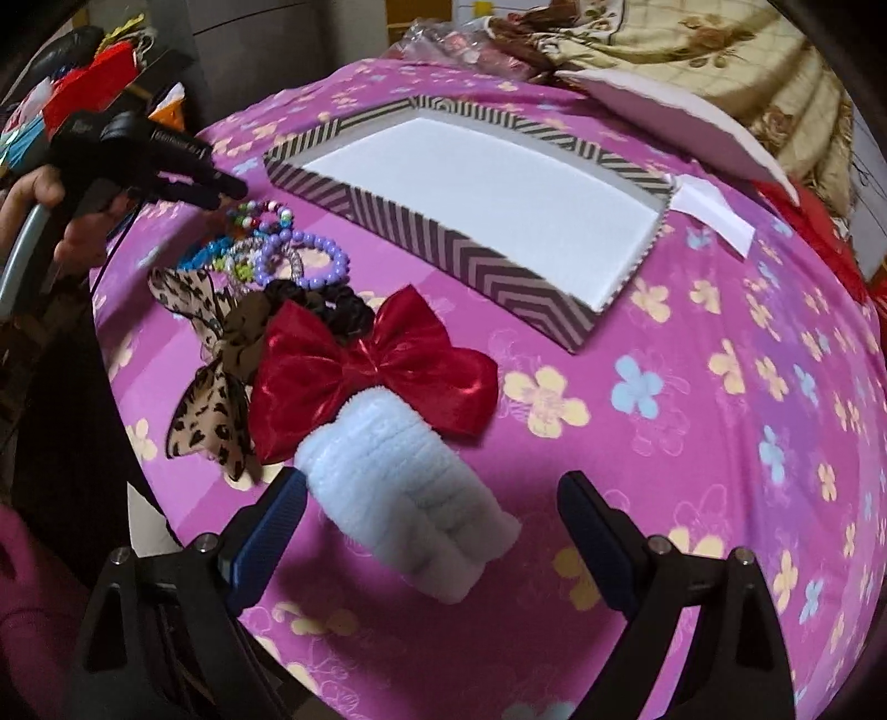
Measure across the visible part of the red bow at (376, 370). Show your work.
True span ≈ 10.7 cm
Endpoints: (253, 382), (491, 359)
Span in pixels = √((491 − 253)² + (382 − 359)²) = 239 px
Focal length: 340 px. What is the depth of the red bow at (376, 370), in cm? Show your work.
Distance = focal length × true span / span in pixels = 340 × 10.7 / 239 = 15.2 cm
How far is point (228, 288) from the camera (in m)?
0.193
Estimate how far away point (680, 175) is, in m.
0.297
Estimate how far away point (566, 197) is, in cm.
25.0
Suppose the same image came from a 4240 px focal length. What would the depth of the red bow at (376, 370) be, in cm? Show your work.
Distance = focal length × true span / span in pixels = 4240 × 10.7 / 239 = 189.8 cm
